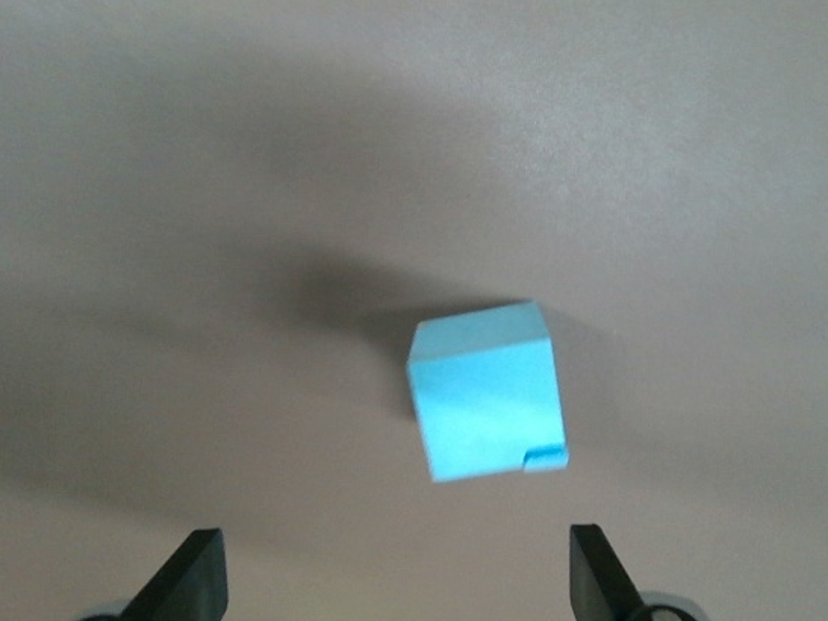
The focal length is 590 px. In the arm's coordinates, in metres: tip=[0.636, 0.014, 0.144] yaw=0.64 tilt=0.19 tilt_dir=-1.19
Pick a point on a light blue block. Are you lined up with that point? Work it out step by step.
Light blue block: pixel (483, 379)
Spot straight below the gripper: (421, 390)
Error right in the picture: about 0.026 m
Error up in the picture: about 0.005 m
Picture right, in the arm's axes = (cos(yaw), sin(yaw)) = (cos(0.64), sin(0.64)) = (0.802, 0.597)
Picture up, in the arm's axes = (-sin(yaw), cos(yaw)) = (-0.597, 0.802)
Move = error right * picture right + error up * picture up = 0.026 * (0.802, 0.597) + 0.005 * (-0.597, 0.802) = (0.018, 0.020) m
New position = tip + move = (0.636, 0.014) + (0.018, 0.020) = (0.654, 0.034) m
Length of the move = sqrt(0.018^2 + 0.020^2) = 0.027 m
Lined up (within 0.02 m)? 0.027 >= 0.02, so no
